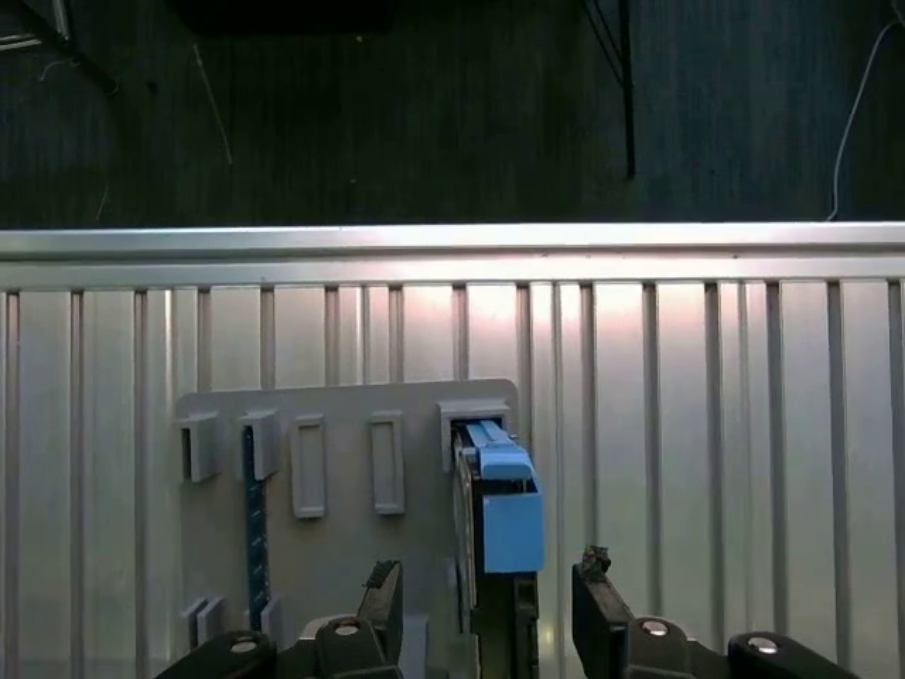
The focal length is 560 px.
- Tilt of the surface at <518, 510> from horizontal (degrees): 4
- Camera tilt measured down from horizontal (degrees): 88
